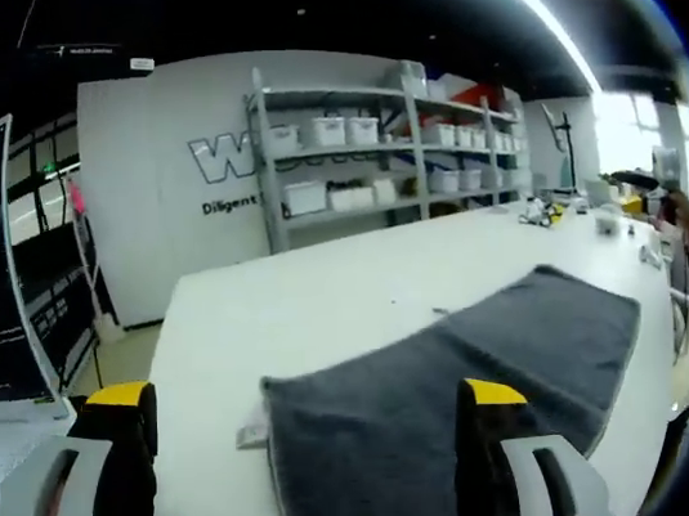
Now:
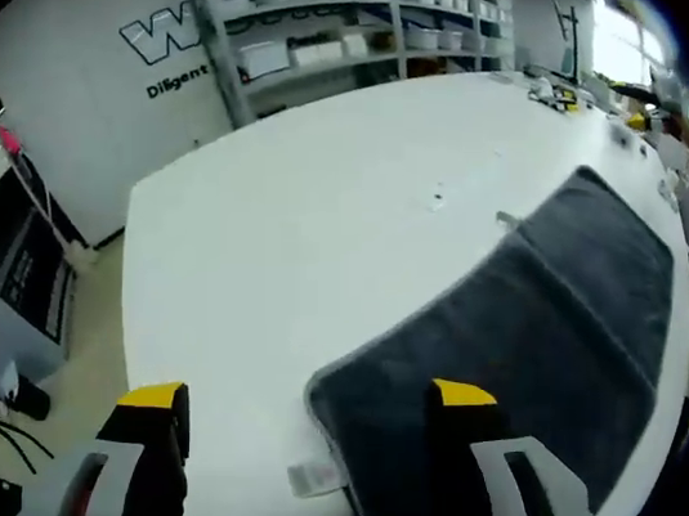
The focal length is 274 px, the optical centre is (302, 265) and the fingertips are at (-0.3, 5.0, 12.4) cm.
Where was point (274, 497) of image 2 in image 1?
[220, 445]
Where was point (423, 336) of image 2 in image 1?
[350, 371]
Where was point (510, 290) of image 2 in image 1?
[424, 351]
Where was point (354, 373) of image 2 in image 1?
[298, 383]
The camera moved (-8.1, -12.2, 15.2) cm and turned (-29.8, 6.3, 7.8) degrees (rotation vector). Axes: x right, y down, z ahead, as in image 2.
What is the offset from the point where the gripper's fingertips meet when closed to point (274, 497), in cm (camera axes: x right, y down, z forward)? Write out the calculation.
Same point in image 1: (220, 445)
Lens distortion: too large to triangulate
Depth by eye ≈ 16.1 cm
Right of the camera ≈ -2.2 cm
Down from the camera ≈ 18.7 cm
From the fingertips = (right, down, depth) − fingertips = (-2.2, 18.7, 16.1) − (-0.3, 5.0, 12.4) = (-1.9, 13.7, 3.7) cm
If I closed now, would that point be between the fingertips? no
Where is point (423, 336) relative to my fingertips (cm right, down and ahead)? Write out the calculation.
Same point in image 1: (350, 371)
Lens distortion: small
Without the rotation = (350, 371) rotated by (29.8, -6.3, -7.8) degrees = (321, 218)
Shift in y = 218 − 336 = -118 px
Pixels from centre = 218 − 265 = -47 px
Depth = (focal length × move down − pixels from centre × move ahead) / shift = (274 × (-12.2) − (-47) × 15.2) / (-118) = (-3342.8 − (-714.4)) / (-118) = -2628.4 / (-118) = 22.3 cm
Right of the camera ≈ 10.9 cm
Down from the camera ≈ 6.4 cm
From the fingertips = (right, down, depth) − fingertips = (10.9, 6.4, 22.3) − (-0.3, 5.0, 12.4) = (11.2, 1.4, 9.9) cm
If I closed now, would that point be between the fingertips? no
